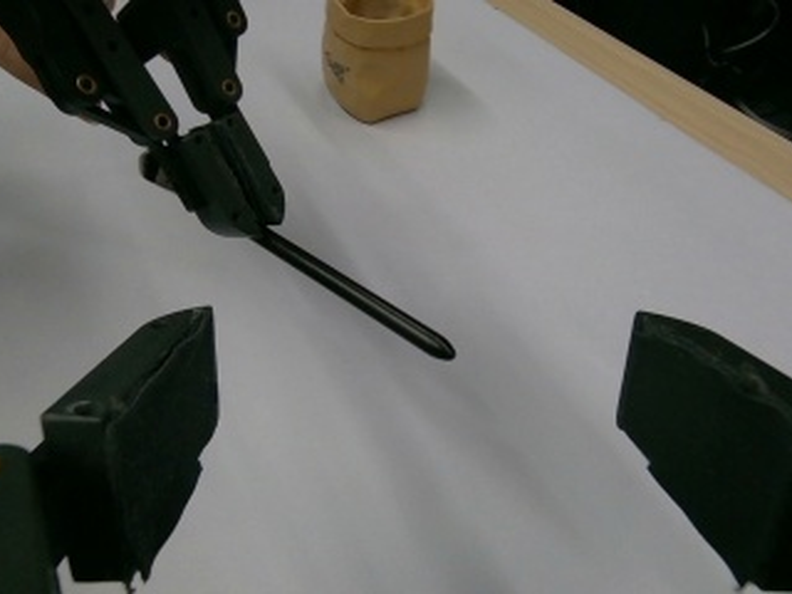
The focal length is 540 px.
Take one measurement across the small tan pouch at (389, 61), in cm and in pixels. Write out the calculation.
Real size ≈ 7.6 cm
Edge pixels: (322, 61), (429, 61)
Apparent size = 429 − 322 = 107 px
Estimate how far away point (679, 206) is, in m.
0.348
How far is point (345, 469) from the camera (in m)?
0.242
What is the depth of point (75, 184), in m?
0.355
